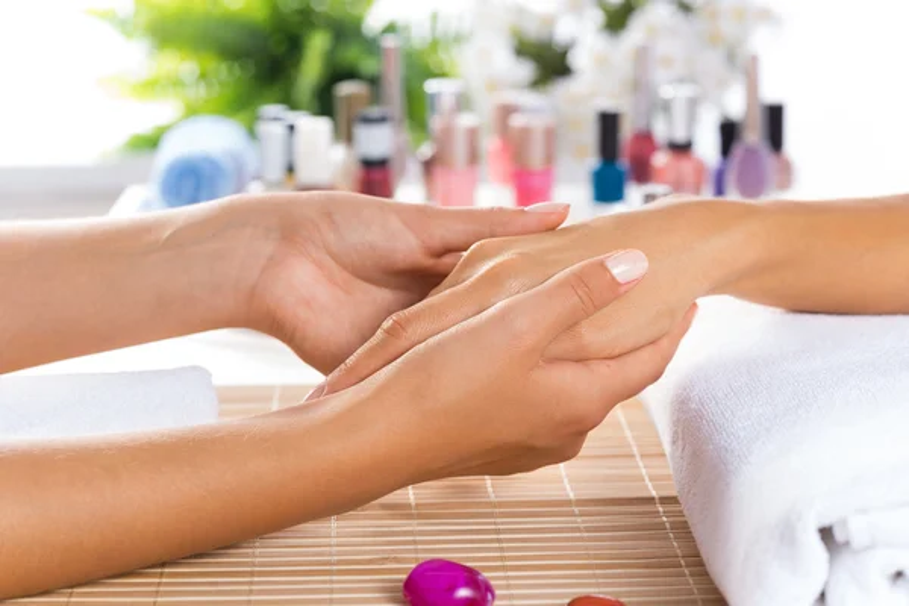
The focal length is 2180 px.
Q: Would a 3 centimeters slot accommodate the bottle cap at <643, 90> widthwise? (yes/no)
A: yes
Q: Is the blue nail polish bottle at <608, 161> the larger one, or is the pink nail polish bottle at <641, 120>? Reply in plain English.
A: I think the pink nail polish bottle.
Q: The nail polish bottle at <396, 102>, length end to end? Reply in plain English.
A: Best guess, 11 centimeters.
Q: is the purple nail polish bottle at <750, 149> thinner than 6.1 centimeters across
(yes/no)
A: yes
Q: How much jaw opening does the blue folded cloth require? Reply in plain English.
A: Around 7 centimeters, I'd say.
